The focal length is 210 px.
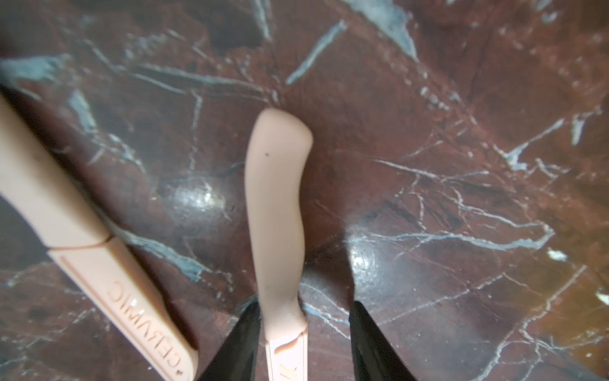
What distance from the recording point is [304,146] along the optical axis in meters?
0.07

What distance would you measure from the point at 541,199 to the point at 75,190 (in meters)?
0.17

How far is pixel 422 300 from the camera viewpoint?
0.332 feet

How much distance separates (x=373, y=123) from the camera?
0.07 meters

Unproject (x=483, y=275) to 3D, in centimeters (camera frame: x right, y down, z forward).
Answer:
(8.3, 3.7, 9.8)

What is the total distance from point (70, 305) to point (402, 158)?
143mm

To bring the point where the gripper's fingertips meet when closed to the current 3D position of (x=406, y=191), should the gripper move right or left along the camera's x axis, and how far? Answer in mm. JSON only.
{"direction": "right", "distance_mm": 38}

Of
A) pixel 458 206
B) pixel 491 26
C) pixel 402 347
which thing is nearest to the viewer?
pixel 491 26

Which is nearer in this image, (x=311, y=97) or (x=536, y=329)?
(x=311, y=97)

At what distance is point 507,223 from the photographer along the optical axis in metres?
0.09

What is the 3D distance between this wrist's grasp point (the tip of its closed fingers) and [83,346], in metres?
0.10

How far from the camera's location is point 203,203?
0.07m

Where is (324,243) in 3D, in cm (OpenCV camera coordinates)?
(0.8, 2.0, 8.5)

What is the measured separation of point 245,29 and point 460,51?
6.4cm

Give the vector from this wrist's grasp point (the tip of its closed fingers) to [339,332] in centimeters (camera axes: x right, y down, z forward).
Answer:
(1.7, 1.6, 1.0)

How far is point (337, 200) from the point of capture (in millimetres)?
79

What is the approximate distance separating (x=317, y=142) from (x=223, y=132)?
30 millimetres

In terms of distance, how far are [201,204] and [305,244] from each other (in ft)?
0.14

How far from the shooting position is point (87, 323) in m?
0.09

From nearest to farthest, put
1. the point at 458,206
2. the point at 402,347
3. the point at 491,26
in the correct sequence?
the point at 491,26 → the point at 458,206 → the point at 402,347

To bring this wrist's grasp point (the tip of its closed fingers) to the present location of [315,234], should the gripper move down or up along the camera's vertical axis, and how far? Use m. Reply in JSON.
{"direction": "up", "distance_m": 0.034}

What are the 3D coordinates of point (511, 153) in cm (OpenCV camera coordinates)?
(7.5, -1.2, 7.7)

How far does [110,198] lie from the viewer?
0.07 metres

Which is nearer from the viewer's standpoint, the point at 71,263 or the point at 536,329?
the point at 71,263

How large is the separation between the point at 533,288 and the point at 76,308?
20.8 cm

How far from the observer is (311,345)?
107 millimetres

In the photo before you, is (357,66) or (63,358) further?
(63,358)
